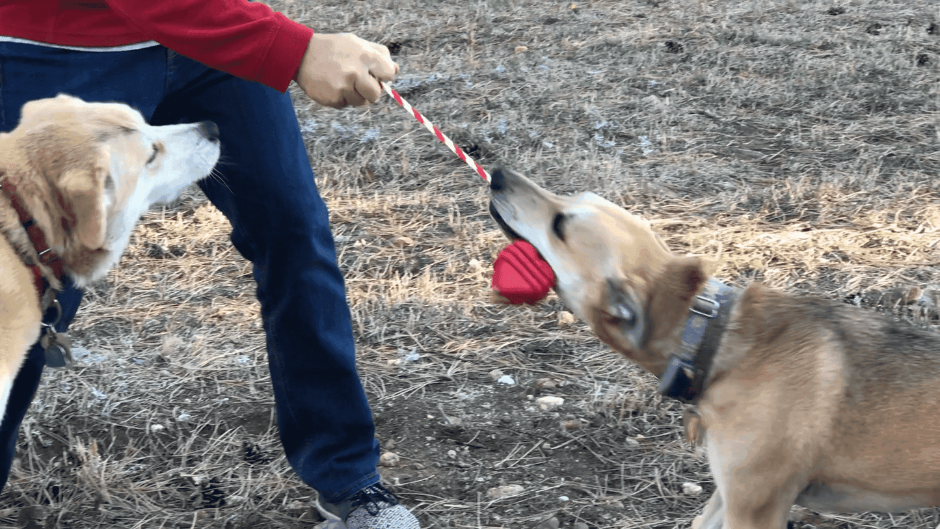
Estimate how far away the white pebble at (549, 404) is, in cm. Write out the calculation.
Opposite edges: (535, 402), (563, 402)
Physical span ≈ 11.1 cm
Span in pixels = 563 - 535 = 28 px
Focal length ≈ 840 px
Depth = focal length × physical span / span in pixels = 840 × 11.1 / 28 = 333.0 cm
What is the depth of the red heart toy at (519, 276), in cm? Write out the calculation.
Opposite edges: (500, 251), (541, 299)
Physical span ≈ 17.5 cm
Span in pixels = √((541 - 500)² + (299 - 251)²) = 63 px
Depth = focal length × physical span / span in pixels = 840 × 17.5 / 63 = 233.3 cm
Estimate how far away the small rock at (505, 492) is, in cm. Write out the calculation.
Opposite edges: (485, 494), (524, 488)
Physical span ≈ 13.2 cm
Span in pixels = √((524 - 485)² + (494 - 488)²) = 39 px
Depth = focal length × physical span / span in pixels = 840 × 13.2 / 39 = 284.3 cm
